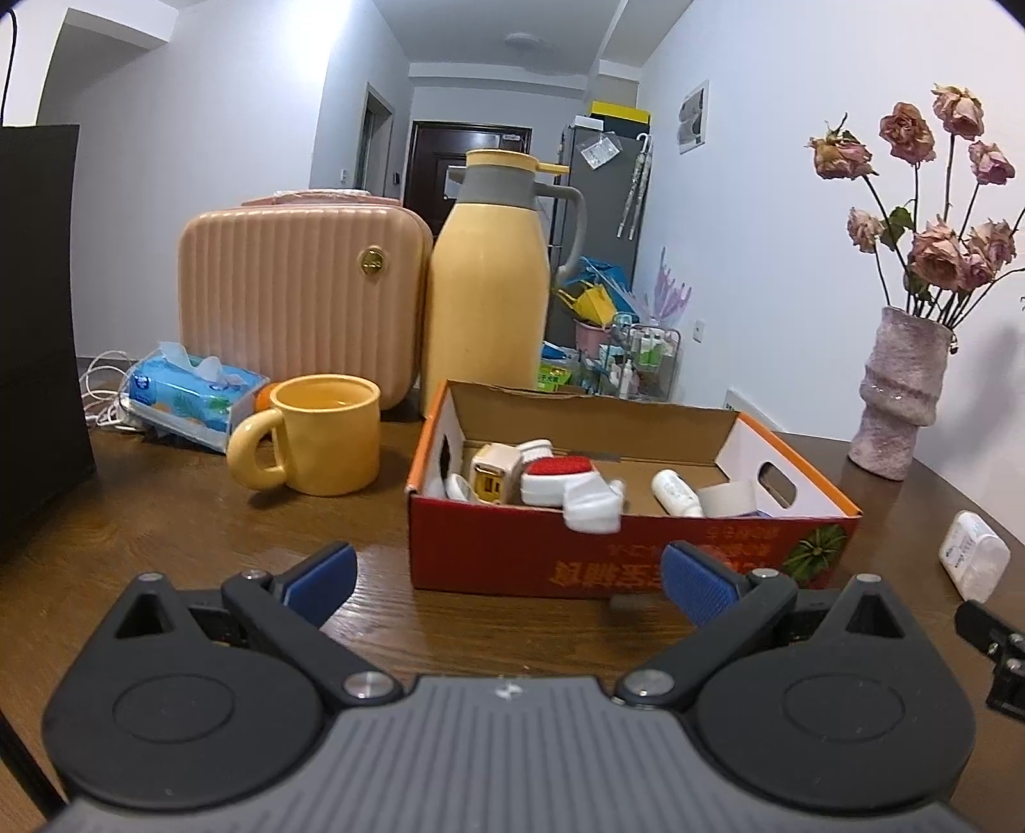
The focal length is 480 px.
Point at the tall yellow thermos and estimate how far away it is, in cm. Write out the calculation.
Position in the image: (491, 289)
Edge pixels: (430, 274), (548, 300)
Size in the image = √((548 - 430)² + (300 - 274)²) = 121 px
Real size ≈ 13.4 cm
Distance from the camera = focal length × real size / size in the image = 480 × 13.4 / 121 = 53.2 cm
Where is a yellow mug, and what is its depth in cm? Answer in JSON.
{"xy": [321, 433], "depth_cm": 35.2}
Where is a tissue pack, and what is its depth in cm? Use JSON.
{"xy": [193, 391], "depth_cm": 38.7}
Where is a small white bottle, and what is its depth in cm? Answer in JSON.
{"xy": [673, 491], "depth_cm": 39.5}
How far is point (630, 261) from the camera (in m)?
2.927
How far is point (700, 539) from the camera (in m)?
0.279
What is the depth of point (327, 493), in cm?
37.6
